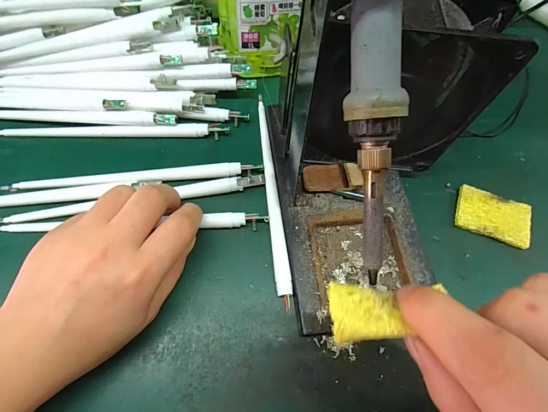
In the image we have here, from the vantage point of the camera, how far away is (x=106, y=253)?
164mm

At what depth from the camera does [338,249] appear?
0.233 meters

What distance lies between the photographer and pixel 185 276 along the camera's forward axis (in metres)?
0.221

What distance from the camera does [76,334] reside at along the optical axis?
15.9 cm

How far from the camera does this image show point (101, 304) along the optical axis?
16.2cm

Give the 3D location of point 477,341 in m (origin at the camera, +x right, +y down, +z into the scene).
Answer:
(0.060, 0.040, 0.089)

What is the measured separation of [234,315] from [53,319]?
0.104m

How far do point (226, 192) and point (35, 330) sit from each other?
14.4cm

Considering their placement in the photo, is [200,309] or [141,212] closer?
[141,212]

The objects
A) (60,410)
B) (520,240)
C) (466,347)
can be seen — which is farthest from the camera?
(520,240)

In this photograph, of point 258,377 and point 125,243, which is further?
point 258,377

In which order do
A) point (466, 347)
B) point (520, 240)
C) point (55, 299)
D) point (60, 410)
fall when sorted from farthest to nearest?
1. point (520, 240)
2. point (60, 410)
3. point (55, 299)
4. point (466, 347)

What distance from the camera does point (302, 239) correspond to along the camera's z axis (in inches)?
8.91

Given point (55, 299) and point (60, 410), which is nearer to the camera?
point (55, 299)

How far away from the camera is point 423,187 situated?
0.865 ft

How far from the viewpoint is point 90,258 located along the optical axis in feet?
0.532

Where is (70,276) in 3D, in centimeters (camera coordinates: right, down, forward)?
(-10.7, 3.7, 16.0)

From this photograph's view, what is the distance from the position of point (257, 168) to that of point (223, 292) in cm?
10.3

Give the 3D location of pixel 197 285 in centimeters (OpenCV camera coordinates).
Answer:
(-5.5, 5.7, 22.0)

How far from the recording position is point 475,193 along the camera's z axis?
0.254m

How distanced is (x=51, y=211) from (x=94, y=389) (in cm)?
13.7

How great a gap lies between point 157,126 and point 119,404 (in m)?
0.207
